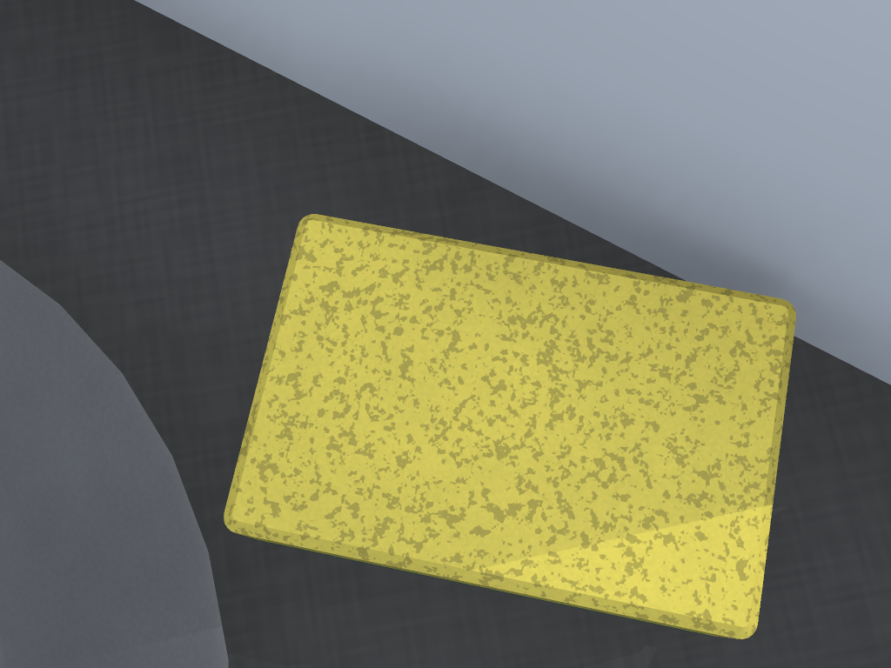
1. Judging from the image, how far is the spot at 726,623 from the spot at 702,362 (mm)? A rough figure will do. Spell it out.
forty-five millimetres
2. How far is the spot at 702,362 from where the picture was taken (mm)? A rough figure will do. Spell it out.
one hundred eighty-four millimetres
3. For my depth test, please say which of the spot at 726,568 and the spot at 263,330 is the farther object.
the spot at 263,330
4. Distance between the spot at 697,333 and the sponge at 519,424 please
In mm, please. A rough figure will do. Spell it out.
thirty-six millimetres
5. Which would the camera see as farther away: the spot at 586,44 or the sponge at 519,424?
the sponge at 519,424
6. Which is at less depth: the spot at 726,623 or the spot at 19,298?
the spot at 726,623
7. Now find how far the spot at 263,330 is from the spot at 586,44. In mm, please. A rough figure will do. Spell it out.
ninety-six millimetres
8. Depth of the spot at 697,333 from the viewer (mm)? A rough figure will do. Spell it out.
one hundred eighty-five millimetres
